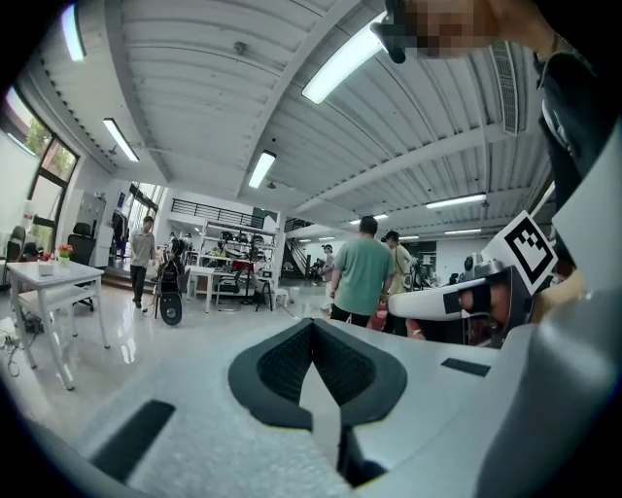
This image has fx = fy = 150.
1. Need depth of the green shirt from the camera. Answer in a sentence.
The depth is 1.34m.
2. 0.4m: is the green shirt wider than that?
yes
3. So how long's the green shirt? Answer in a sentence.
I'd say 0.76m.
